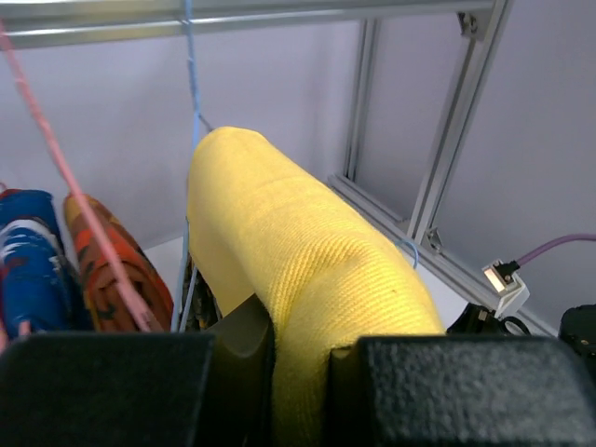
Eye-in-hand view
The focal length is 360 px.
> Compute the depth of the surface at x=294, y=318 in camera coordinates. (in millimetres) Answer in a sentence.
The camera is separated from the surface at x=294, y=318 by 81 millimeters.
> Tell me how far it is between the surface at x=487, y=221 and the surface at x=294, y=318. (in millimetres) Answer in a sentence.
The straight-line distance between the surface at x=487, y=221 and the surface at x=294, y=318 is 750 millimeters.
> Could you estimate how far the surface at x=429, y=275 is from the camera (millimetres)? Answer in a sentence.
In this image, the depth of the surface at x=429, y=275 is roughly 747 millimeters.
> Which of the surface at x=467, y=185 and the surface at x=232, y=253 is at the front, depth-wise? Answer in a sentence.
Between the surface at x=467, y=185 and the surface at x=232, y=253, the one more in the foreground is the surface at x=232, y=253.
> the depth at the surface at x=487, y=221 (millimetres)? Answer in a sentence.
The estimated depth of the surface at x=487, y=221 from the camera is 729 millimeters.
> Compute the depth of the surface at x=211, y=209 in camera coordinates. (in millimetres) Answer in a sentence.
Seen from the camera, the surface at x=211, y=209 lies at a depth of 148 millimeters.
